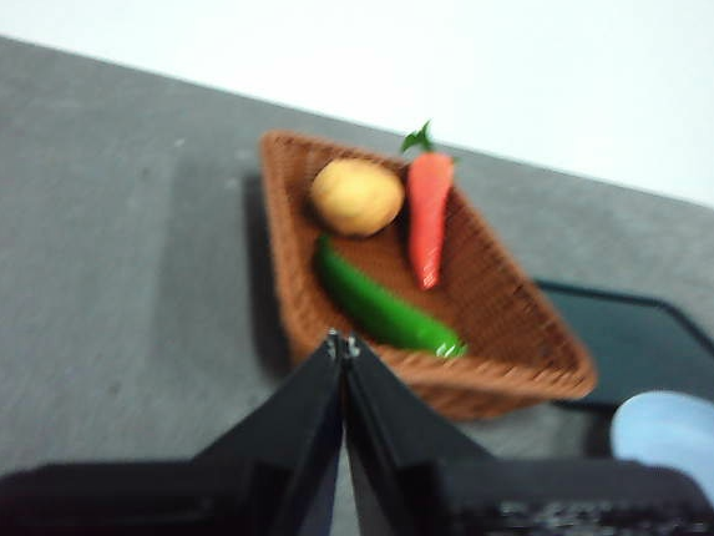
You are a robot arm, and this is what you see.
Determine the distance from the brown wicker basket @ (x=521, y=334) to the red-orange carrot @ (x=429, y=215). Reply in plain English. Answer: Taking depth into account, the brown wicker basket and the red-orange carrot are 0.140 metres apart.
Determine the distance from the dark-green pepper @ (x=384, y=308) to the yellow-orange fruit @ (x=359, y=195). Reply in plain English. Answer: Taking depth into account, the dark-green pepper and the yellow-orange fruit are 0.119 metres apart.
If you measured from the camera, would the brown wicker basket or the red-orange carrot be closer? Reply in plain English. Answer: When the brown wicker basket and the red-orange carrot are compared by distance to the camera, the closer is the brown wicker basket.
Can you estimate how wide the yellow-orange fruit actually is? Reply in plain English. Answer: A gripper closing on the yellow-orange fruit needs an opening of about 0.073 metres.
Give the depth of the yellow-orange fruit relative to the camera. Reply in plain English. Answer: Looking through the camera, the yellow-orange fruit is about 0.453 metres away.
